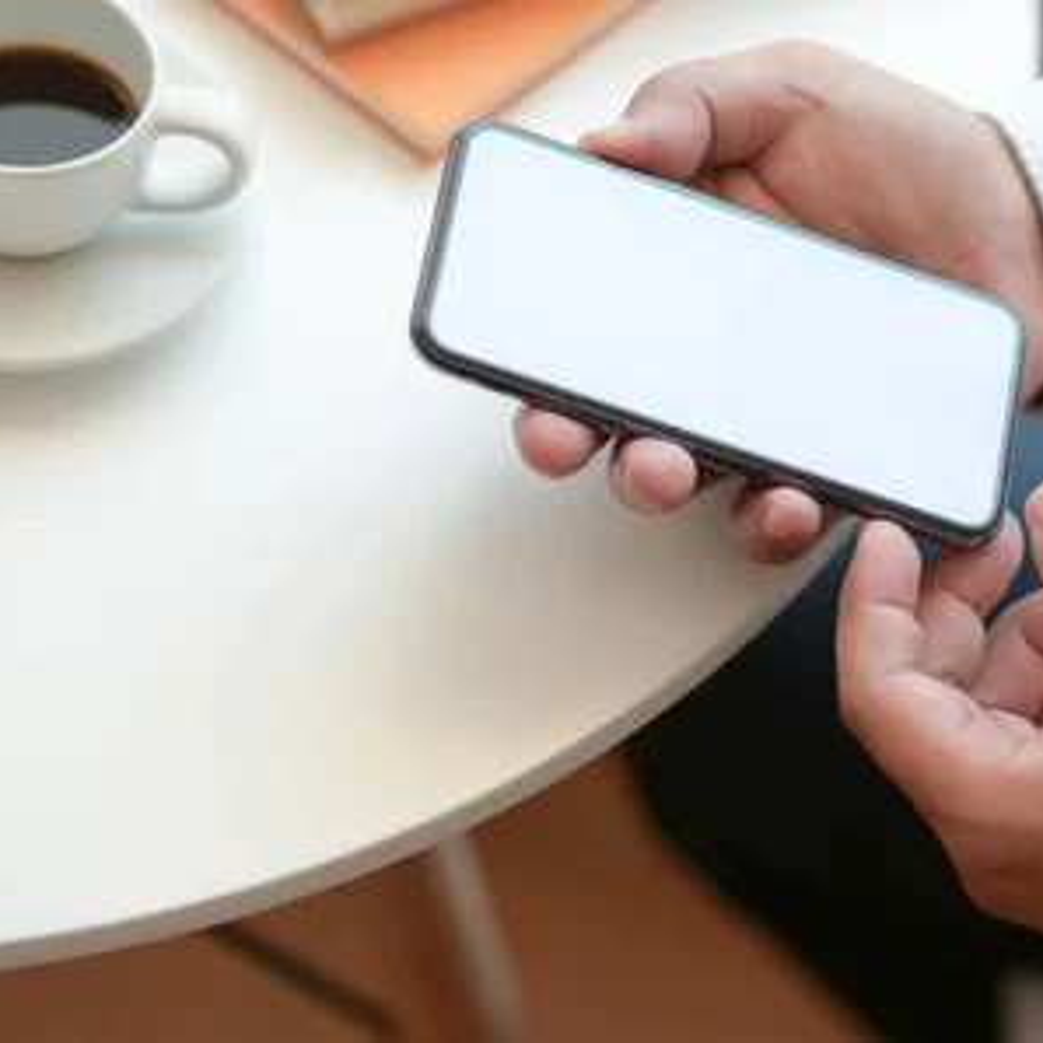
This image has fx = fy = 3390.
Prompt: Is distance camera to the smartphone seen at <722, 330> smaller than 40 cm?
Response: no

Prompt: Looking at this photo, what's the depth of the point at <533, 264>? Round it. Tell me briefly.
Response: Approximately 77 cm.

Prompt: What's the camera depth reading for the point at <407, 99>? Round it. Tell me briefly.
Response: Estimated at 83 cm.

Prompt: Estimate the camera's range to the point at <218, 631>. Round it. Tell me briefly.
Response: Estimated at 77 cm.

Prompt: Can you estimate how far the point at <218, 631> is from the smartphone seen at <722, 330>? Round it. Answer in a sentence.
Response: That's roughly 13 cm.

